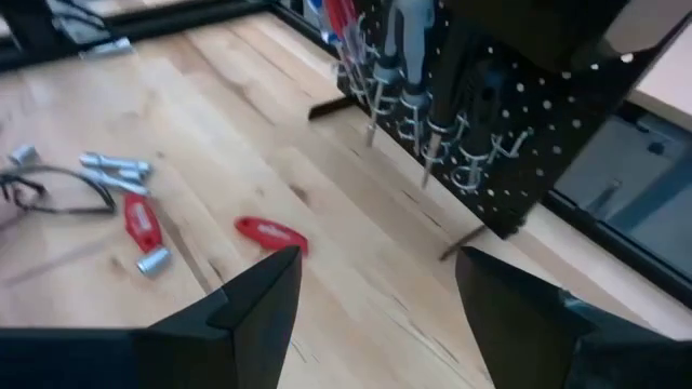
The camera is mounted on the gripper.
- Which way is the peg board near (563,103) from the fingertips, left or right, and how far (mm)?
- Right by 150 millimetres
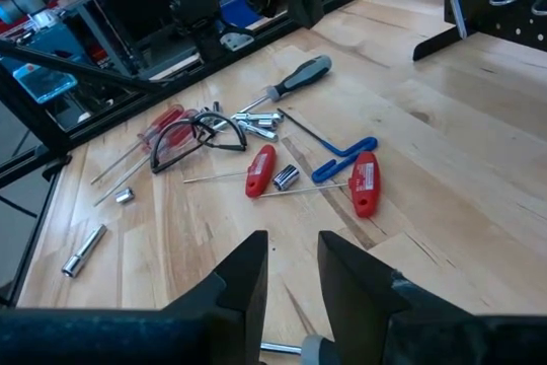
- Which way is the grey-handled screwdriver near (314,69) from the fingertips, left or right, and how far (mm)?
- Right by 62 millimetres
